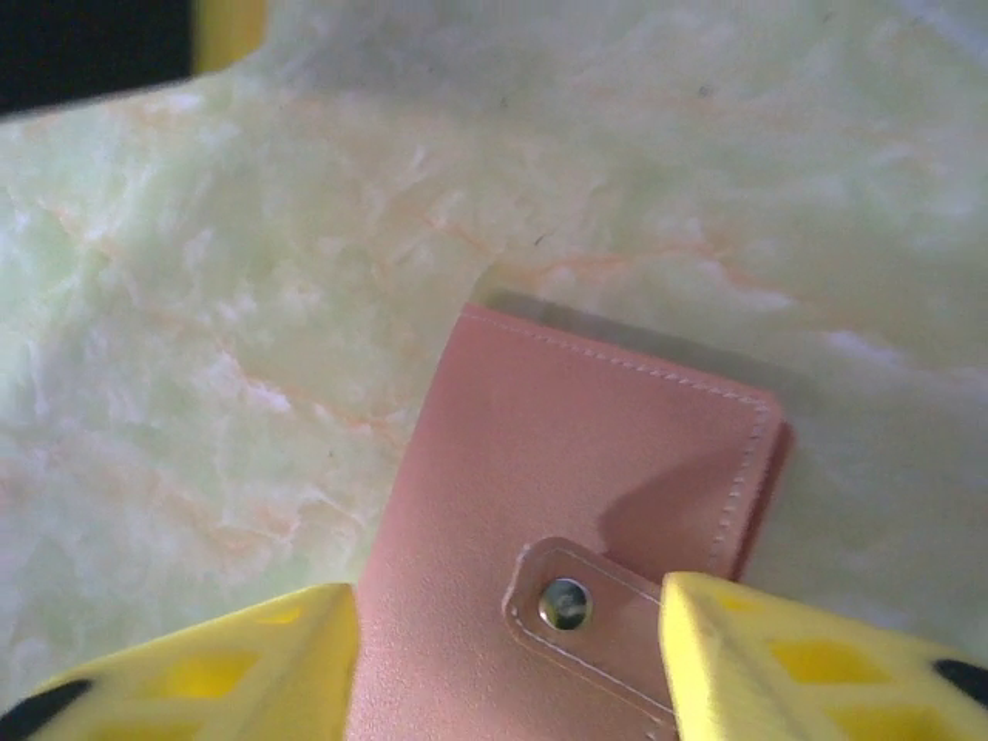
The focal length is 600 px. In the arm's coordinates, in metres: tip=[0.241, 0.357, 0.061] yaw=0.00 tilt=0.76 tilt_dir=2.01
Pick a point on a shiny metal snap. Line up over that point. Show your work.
Shiny metal snap: pixel (565, 602)
Where the gripper would land: (559, 588)
Gap right in the picture ~ 0.001 m
Gap up in the picture ~ -0.003 m
Picture right, in the arm's axes = (cos(yaw), sin(yaw)) = (cos(0.00), sin(0.00)) = (1.000, 0.000)
Picture up, in the arm's axes = (-sin(yaw), cos(yaw)) = (0.000, 1.000)
Move = gap right * picture right + gap up * picture up = 0.001 * (1.000, 0.000) + (-0.003) * (0.000, 1.000) = (0.001, -0.003) m
Goal = tip + move = (0.241, 0.357) + (0.001, -0.003) = (0.242, 0.354) m
Length of the move = sqrt(0.001**2 + (-0.003)**2) = 0.003 m
Lined up before the move (within 0.02 m)? 0.003 < 0.02, so yes
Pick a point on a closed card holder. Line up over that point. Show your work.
Closed card holder: pixel (595, 463)
Where the gripper would land: (559, 588)
Gap right in the picture ~ 0.006 m
Gap up in the picture ~ 0.024 m
Picture right, in the arm's axes = (cos(yaw), sin(yaw)) = (cos(0.00), sin(0.00)) = (1.000, 0.000)
Picture up, in the arm's axes = (-sin(yaw), cos(yaw)) = (0.000, 1.000)
Move = gap right * picture right + gap up * picture up = 0.006 * (1.000, 0.000) + 0.024 * (0.000, 1.000) = (0.006, 0.024) m
Goal = tip + move = (0.241, 0.357) + (0.006, 0.024) = (0.247, 0.381) m
Length of the move = sqrt(0.006**2 + 0.024**2) = 0.025 m
Lined up before the move (within 0.02 m)? 0.025 >= 0.02, so no
